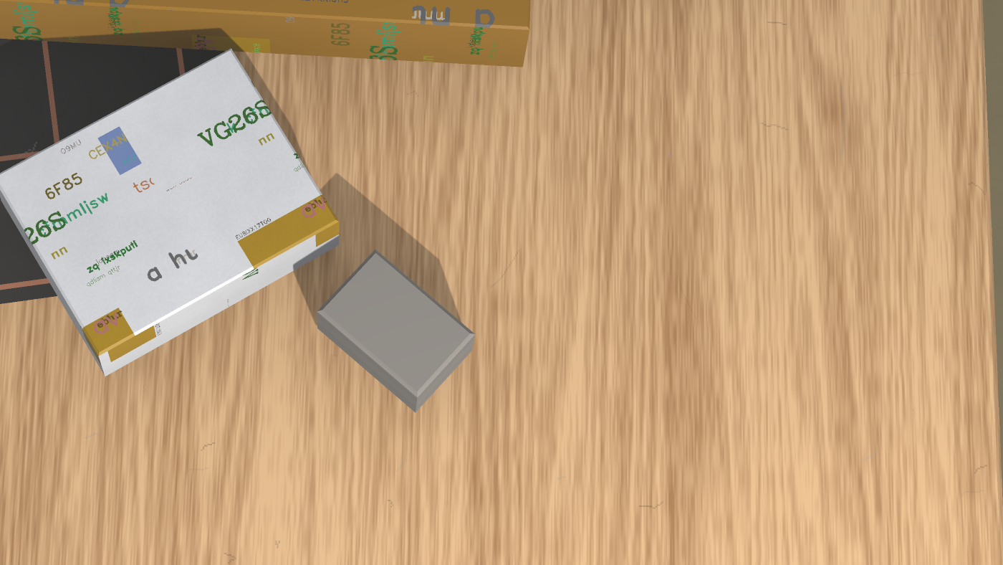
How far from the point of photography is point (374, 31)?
87.7 centimetres

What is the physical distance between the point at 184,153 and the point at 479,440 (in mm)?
133

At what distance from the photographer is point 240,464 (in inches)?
33.79

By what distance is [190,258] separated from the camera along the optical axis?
0.849 metres

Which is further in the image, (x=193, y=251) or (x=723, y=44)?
(x=723, y=44)

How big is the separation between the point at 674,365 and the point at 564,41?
4.70 inches

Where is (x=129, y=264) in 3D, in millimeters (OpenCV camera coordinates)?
(-119, -6, 847)

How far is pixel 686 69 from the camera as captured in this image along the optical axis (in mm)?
908

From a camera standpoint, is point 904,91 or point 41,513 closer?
point 41,513

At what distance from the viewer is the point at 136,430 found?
0.859 meters

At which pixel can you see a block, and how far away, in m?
[395, 330], 0.851 m

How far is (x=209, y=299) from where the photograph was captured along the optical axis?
85.2 centimetres

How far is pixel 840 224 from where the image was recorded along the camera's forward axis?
895 mm

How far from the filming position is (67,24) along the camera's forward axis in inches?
34.67

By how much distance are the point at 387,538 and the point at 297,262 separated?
0.095 metres

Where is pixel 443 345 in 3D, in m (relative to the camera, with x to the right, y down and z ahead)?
(-0.018, 0.020, 0.851)

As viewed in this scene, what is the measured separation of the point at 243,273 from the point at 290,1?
92 millimetres
